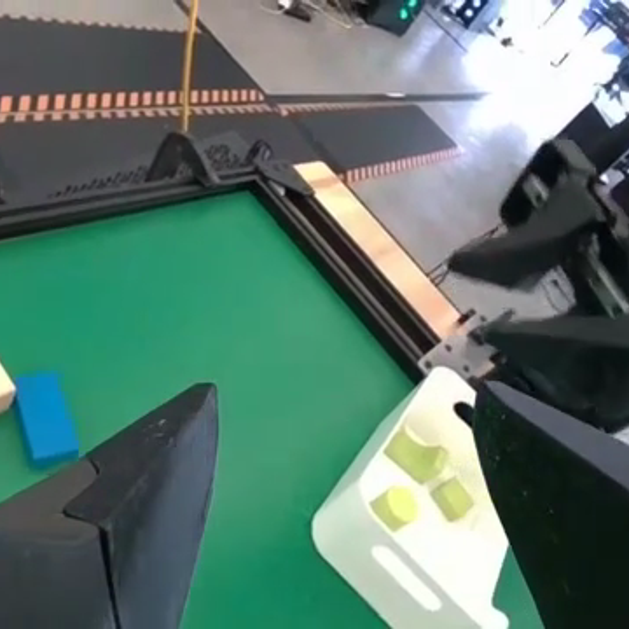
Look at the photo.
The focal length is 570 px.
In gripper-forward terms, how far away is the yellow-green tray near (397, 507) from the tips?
~23.9 centimetres
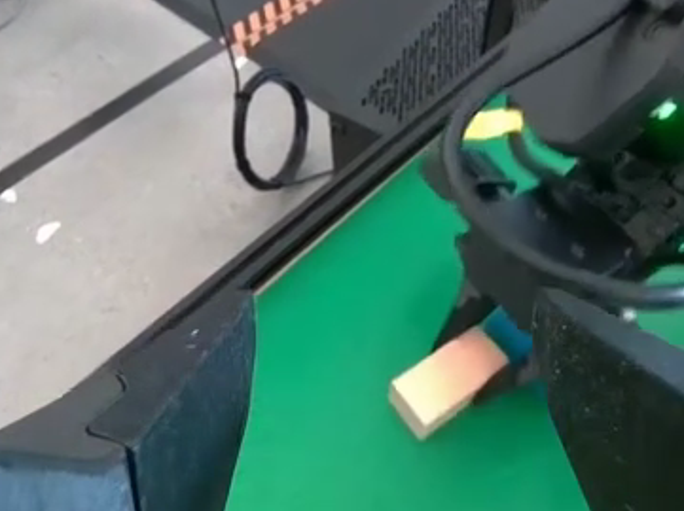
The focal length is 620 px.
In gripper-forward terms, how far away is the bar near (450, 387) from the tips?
~18.1 centimetres
